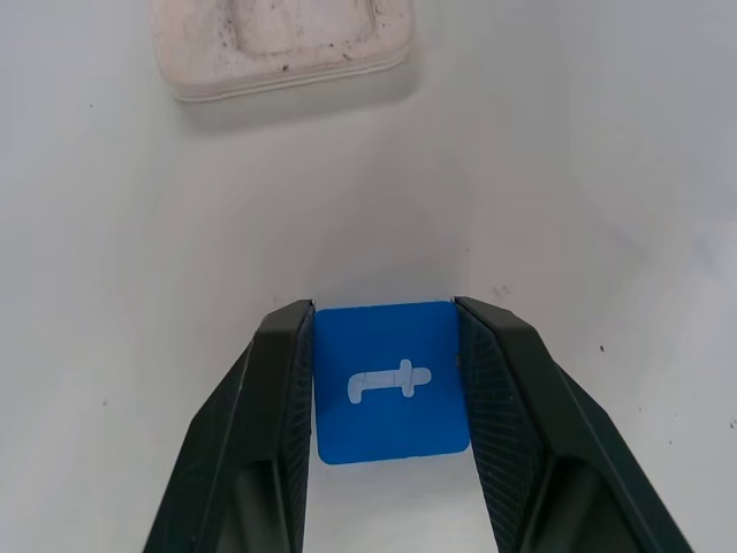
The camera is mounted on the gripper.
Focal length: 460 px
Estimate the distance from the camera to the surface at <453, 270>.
113mm.
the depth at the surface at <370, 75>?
108mm.
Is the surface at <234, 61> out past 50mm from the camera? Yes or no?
Yes.
